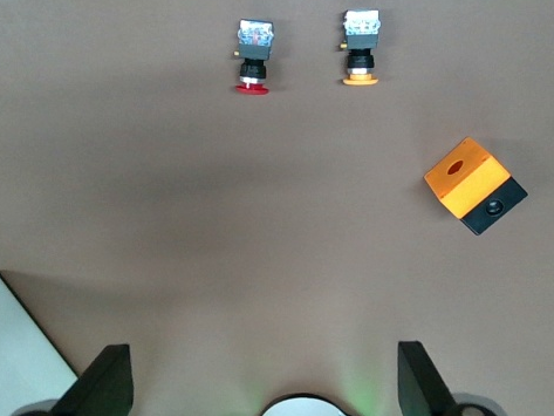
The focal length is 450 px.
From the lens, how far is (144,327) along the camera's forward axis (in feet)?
2.199

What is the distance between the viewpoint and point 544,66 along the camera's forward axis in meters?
0.488

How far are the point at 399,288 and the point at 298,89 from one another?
0.305 metres

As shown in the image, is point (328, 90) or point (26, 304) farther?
point (26, 304)

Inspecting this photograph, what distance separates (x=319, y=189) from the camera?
1.857 ft

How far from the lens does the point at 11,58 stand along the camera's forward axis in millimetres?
518

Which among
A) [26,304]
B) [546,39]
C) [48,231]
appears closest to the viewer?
[546,39]

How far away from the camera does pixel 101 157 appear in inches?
22.20

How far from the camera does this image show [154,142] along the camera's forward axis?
0.552 meters

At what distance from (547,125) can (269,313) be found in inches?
16.98

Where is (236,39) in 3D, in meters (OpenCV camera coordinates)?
(-0.045, -0.187, 0.495)

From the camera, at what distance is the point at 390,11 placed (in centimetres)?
47.3

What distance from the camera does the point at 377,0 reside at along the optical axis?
46.9cm

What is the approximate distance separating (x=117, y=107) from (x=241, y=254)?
0.794ft

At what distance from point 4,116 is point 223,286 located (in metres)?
0.345

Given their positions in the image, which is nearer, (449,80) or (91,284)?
(449,80)

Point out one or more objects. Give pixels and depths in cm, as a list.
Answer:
- orange box (473,185): 47.3 cm

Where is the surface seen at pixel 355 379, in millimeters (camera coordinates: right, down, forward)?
(119, 259, 693)
